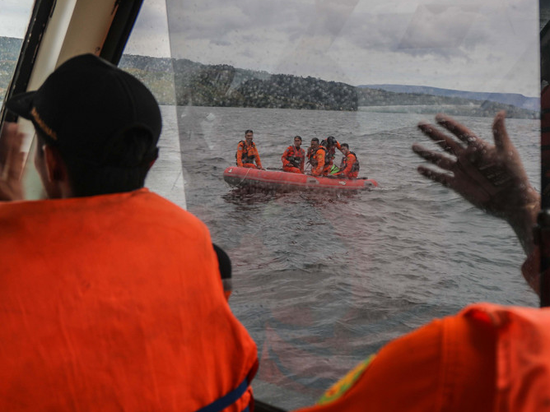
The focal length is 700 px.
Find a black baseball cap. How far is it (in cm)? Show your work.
Location: (89, 106)
Edge pixels: (6, 104), (158, 109)
Apparent size = √((158 - 6)² + (109 - 104)²) = 152 px
True size ≈ 24.9 cm
Depth = focal length × true size / apparent size = 700 × 24.9 / 152 = 114.7 cm
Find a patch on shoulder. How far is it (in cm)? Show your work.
Location: (345, 382)
Edge pixels: (314, 404), (375, 354)
Apparent size = √((375 - 314)² + (404 - 354)²) = 79 px
True size ≈ 8.7 cm
Depth = focal length × true size / apparent size = 700 × 8.7 / 79 = 77.1 cm
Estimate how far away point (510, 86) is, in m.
1.663
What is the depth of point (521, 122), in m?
1.600
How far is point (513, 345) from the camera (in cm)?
66.9
